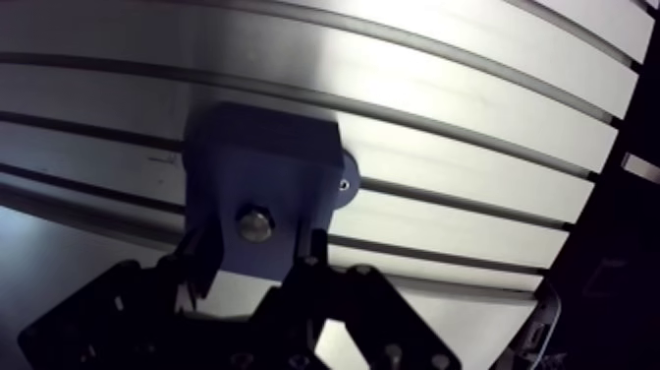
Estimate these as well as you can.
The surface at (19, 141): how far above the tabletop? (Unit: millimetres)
roughly 0 millimeters

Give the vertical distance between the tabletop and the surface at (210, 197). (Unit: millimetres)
roughly 76 millimeters

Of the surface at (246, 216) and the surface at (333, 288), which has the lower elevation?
the surface at (246, 216)

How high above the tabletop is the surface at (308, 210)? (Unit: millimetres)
roughly 75 millimeters

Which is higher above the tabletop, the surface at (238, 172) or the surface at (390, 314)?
the surface at (390, 314)

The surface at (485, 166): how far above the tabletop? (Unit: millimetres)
roughly 0 millimeters

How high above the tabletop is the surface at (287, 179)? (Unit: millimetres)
roughly 73 millimeters

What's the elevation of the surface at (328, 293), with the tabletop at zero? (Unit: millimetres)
roughly 133 millimeters

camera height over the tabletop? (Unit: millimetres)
roughly 228 millimeters

